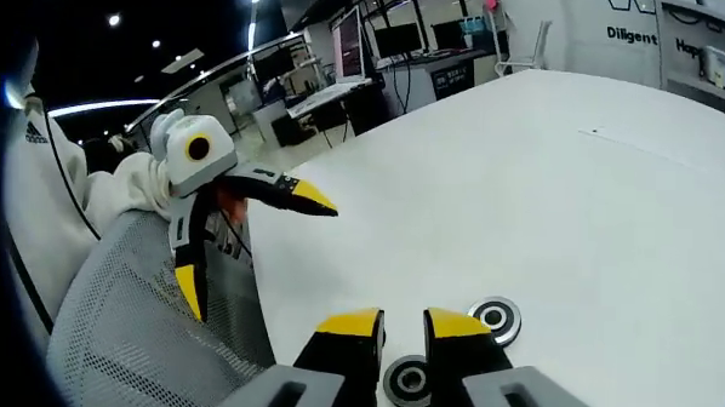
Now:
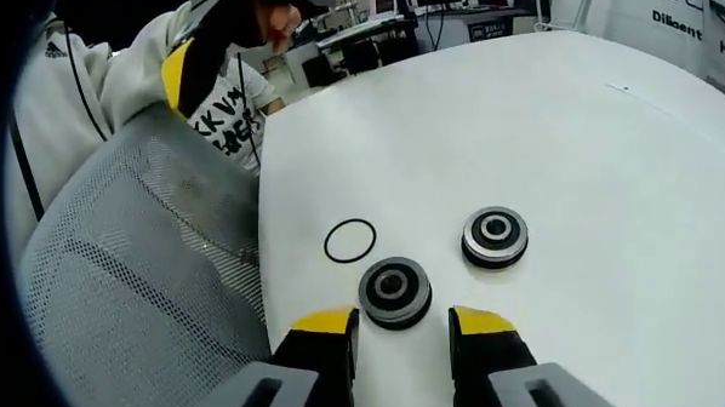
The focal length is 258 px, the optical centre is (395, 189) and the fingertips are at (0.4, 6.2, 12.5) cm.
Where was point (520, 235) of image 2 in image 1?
[514, 320]
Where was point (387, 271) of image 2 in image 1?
[407, 369]
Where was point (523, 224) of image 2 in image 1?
[516, 310]
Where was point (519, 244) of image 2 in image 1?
[514, 327]
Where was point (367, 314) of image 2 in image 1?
[393, 403]
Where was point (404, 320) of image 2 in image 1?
[423, 406]
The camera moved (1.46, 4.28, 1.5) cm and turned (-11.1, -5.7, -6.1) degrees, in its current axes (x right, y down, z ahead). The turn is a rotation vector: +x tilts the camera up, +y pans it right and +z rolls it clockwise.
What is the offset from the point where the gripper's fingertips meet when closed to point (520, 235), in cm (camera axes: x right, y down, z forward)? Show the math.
In image 1: (514, 320)
Lens distortion: too large to triangulate
Estimated depth ≈ 14.3 cm
Right of the camera ≈ 7.7 cm
Down from the camera ≈ 2.9 cm
From the fingertips = (right, down, depth) − fingertips = (7.7, 2.9, 14.3) − (0.4, 6.2, 12.5) = (7.3, -3.3, 1.8) cm
Between the fingers? no
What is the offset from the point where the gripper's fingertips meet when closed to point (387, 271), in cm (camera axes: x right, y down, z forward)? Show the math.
In image 1: (407, 369)
Lens distortion: too large to triangulate
Estimated depth ≈ 14.7 cm
Right of the camera ≈ -0.5 cm
Down from the camera ≈ 4.9 cm
From the fingertips = (right, down, depth) − fingertips = (-0.5, 4.9, 14.7) − (0.4, 6.2, 12.5) = (-0.9, -1.3, 2.2) cm
Between the fingers? no
